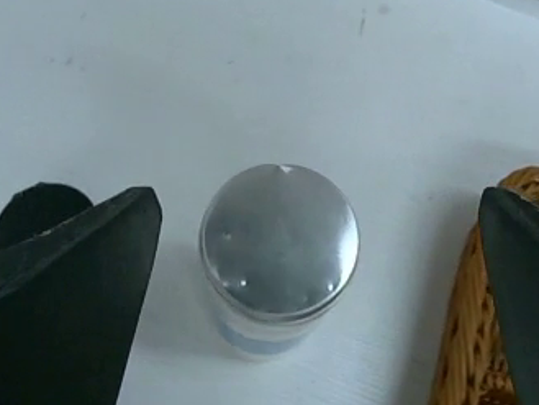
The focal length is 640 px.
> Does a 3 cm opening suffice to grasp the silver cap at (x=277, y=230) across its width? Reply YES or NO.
NO
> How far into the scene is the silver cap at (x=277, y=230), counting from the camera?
Somewhere near 232 mm.
